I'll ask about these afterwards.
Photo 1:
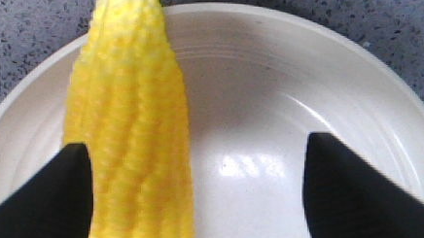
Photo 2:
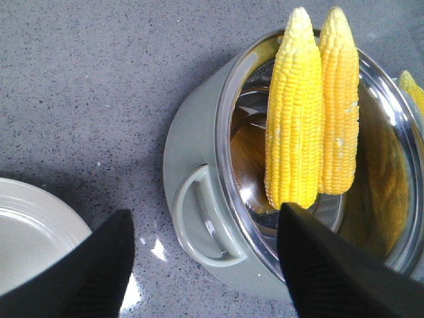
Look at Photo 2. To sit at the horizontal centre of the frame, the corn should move left.
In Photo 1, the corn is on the left.
